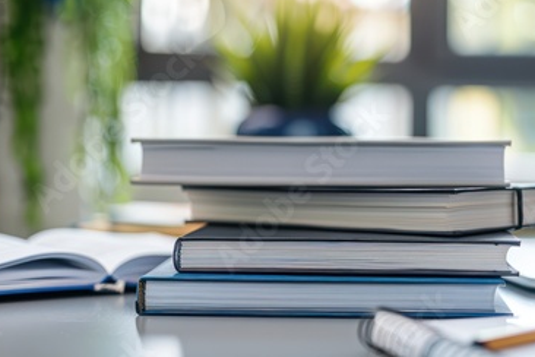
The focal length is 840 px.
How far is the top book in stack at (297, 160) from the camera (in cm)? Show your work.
Opposite edges: (141, 162), (505, 162)
Real span ~ 28.8 cm
Span in pixels = 505 - 141 = 364 px
Distance = focal length * real span / span in pixels = 840 * 28.8 / 364 = 66.5 cm
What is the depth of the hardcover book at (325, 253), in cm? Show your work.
Opposite edges: (173, 248), (507, 253)
Real span ~ 25.3 cm
Span in pixels = sqrt((507 - 173)**2 + (253 - 248)**2) = 334 px
Distance = focal length * real span / span in pixels = 840 * 25.3 / 334 = 63.6 cm
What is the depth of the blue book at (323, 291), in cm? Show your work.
Opposite edges: (137, 286), (496, 291)
Real span ~ 26.8 cm
Span in pixels = sqrt((496 - 137)**2 + (291 - 286)**2) = 359 px
Distance = focal length * real span / span in pixels = 840 * 26.8 / 359 = 62.7 cm
